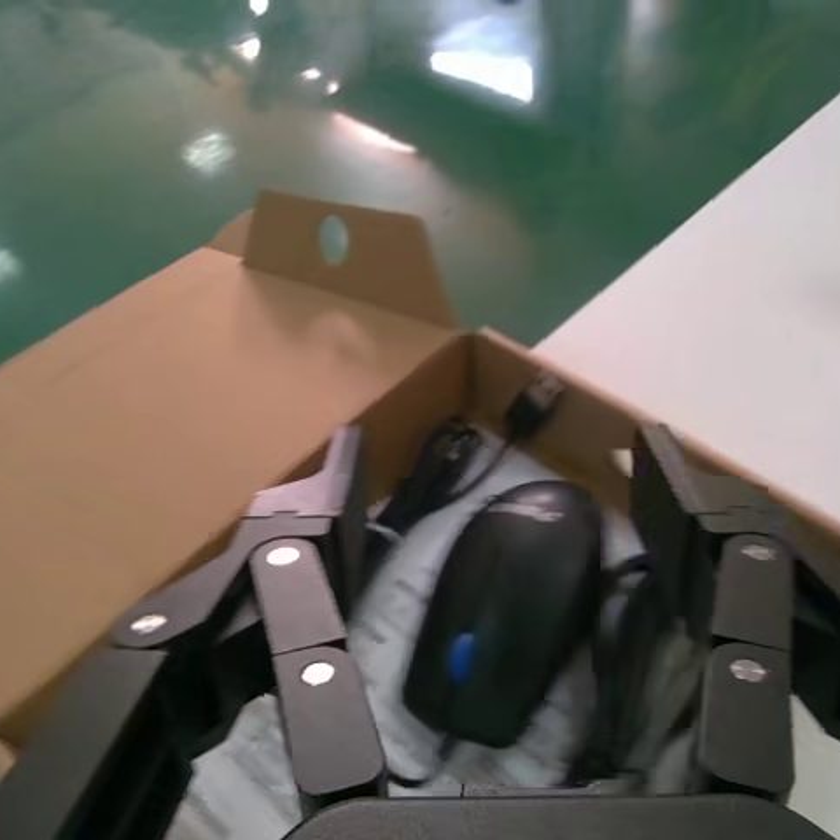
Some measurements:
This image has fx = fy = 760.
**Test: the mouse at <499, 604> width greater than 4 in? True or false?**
False.

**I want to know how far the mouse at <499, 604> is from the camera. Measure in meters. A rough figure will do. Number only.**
0.27

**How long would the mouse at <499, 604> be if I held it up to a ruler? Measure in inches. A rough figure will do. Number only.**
4

